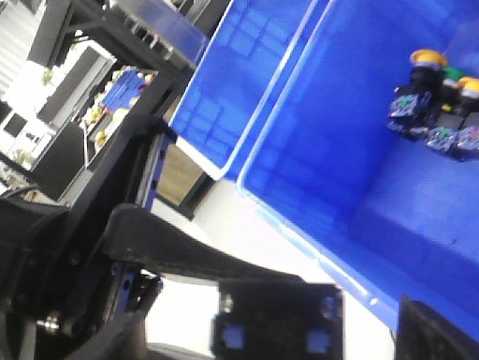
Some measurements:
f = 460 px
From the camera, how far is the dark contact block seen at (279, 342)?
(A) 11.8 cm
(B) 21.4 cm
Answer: A
